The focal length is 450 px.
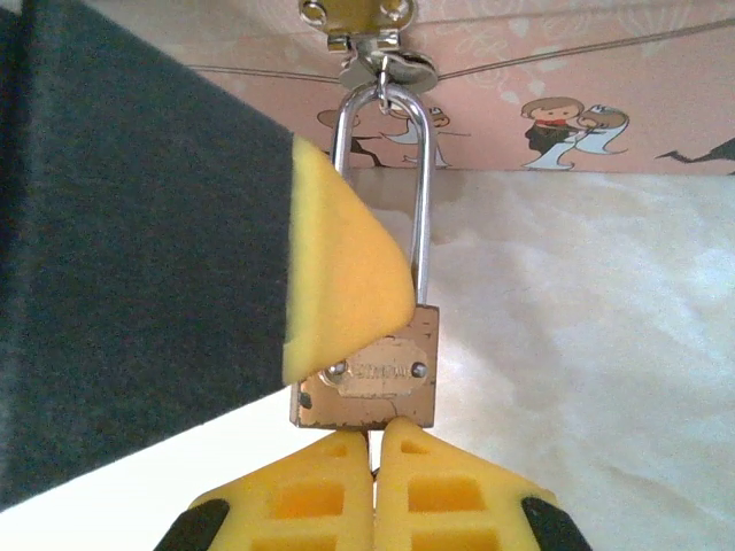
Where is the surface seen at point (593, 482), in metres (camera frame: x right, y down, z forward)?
(0.061, 0.055, 0.121)

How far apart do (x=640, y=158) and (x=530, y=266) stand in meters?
0.043

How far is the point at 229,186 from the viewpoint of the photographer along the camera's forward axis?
58 millimetres

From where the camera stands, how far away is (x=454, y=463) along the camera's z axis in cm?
7.4

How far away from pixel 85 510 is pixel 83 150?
6.62 inches

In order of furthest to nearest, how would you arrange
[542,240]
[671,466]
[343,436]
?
[542,240] > [671,466] > [343,436]

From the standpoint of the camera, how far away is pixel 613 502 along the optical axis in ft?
0.389

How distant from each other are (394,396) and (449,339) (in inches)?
2.08

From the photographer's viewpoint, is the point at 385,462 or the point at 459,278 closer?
the point at 385,462

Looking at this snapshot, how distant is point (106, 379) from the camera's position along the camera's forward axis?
0.160 feet

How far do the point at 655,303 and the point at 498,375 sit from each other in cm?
4.8

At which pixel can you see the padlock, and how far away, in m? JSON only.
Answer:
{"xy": [385, 374], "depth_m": 0.092}

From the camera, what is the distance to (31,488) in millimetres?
45

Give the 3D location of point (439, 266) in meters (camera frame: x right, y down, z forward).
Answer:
(0.023, -0.004, 0.147)

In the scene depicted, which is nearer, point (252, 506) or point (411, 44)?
point (252, 506)

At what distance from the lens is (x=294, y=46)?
3.87 inches

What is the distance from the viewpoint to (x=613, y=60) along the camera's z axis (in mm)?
92

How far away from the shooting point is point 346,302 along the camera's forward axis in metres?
0.067
